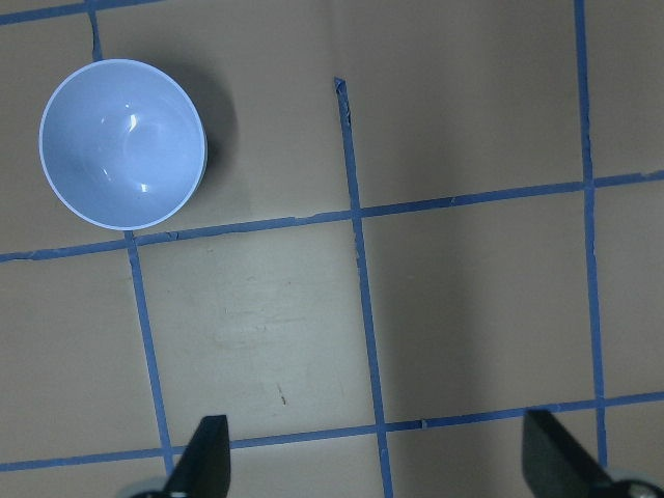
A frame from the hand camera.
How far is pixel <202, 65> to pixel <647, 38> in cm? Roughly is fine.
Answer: 44 cm.
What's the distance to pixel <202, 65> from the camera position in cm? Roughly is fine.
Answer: 49 cm.
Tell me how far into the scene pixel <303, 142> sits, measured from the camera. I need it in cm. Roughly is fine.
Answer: 49 cm.
